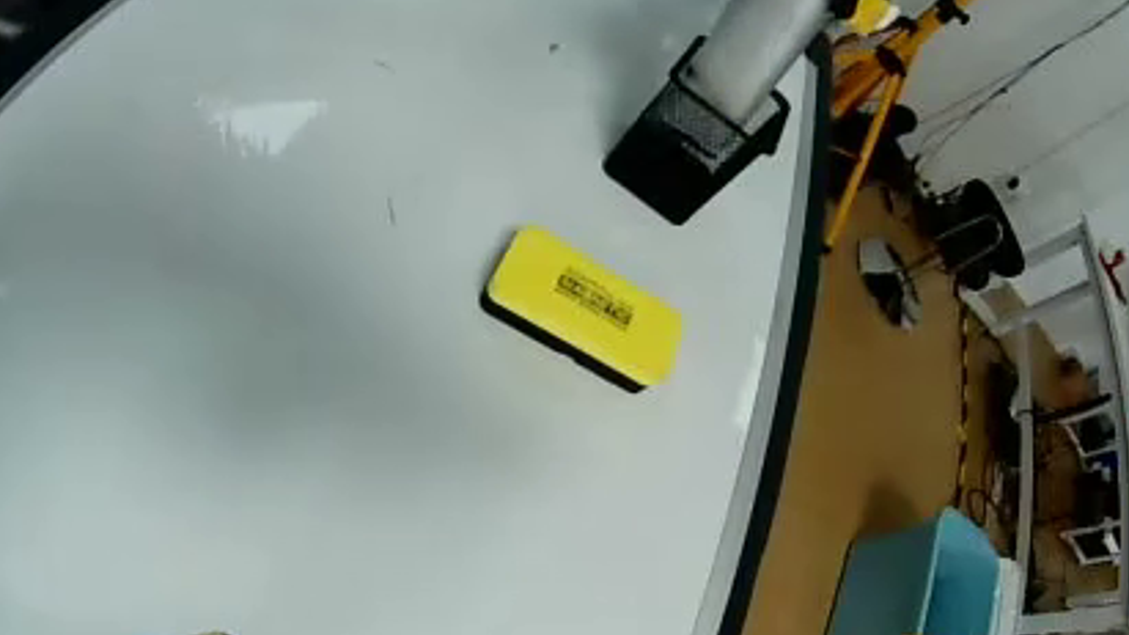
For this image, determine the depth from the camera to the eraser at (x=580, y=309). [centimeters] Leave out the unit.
30.6
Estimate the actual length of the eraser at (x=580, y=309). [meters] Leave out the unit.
0.112
